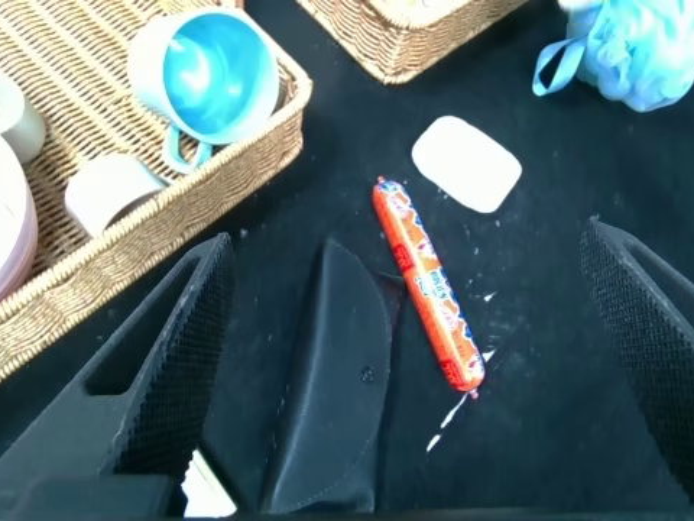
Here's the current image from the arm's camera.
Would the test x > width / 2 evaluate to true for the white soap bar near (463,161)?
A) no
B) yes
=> B
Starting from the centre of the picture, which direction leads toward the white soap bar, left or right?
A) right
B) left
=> A
